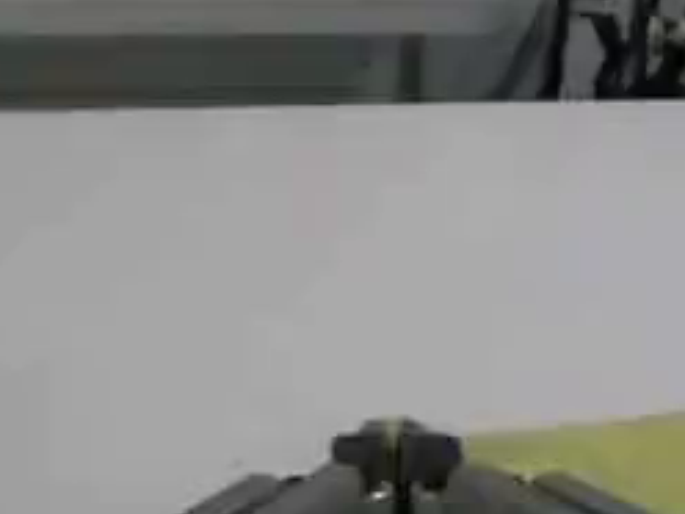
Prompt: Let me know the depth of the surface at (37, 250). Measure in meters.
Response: 0.311

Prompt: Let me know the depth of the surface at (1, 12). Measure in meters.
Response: 0.799

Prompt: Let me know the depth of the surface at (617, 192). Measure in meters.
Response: 0.380

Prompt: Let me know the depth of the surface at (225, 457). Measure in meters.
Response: 0.230

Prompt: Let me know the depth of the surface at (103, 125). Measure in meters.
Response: 0.405

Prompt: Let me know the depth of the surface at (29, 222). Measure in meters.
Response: 0.328

